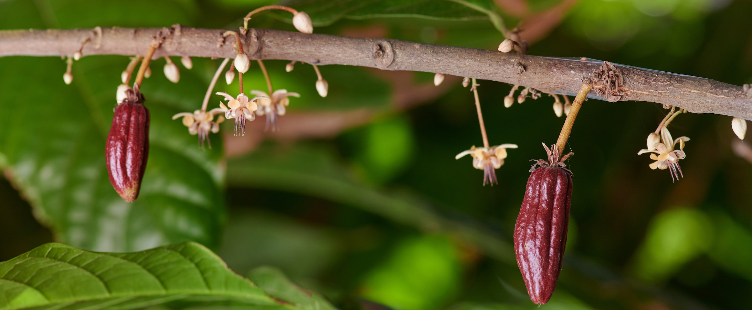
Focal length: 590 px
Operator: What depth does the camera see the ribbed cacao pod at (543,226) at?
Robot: 13.4 cm.
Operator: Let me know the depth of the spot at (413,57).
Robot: 14.6 cm.
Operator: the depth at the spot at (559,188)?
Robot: 13.3 cm.
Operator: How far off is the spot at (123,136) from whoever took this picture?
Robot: 14.6 cm.
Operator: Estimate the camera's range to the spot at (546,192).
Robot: 13.4 cm.
